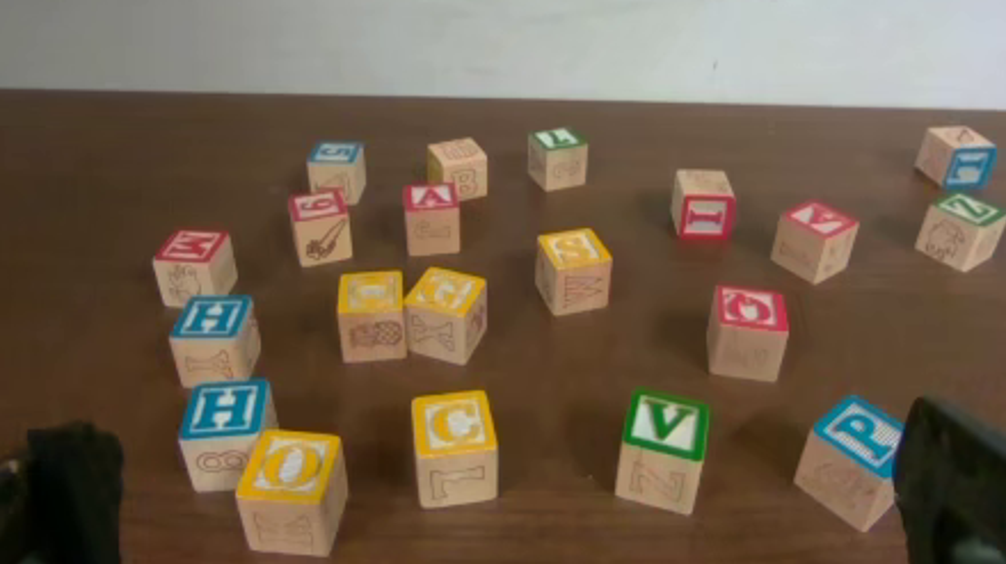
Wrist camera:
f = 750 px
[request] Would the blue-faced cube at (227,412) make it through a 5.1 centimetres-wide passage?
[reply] Yes
